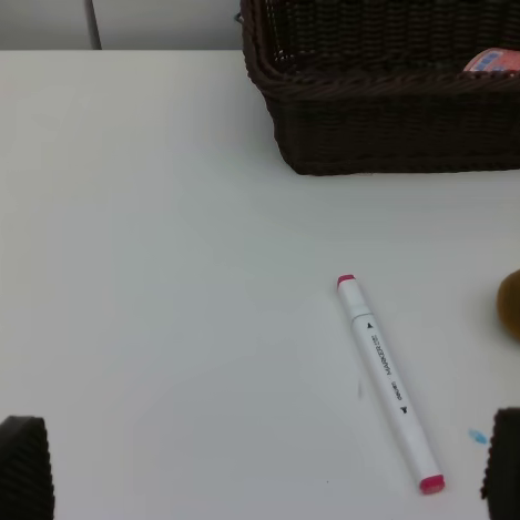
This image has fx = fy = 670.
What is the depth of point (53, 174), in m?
0.557
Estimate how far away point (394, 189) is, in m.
0.544
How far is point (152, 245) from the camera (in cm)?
50.2
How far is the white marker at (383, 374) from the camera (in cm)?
43.7
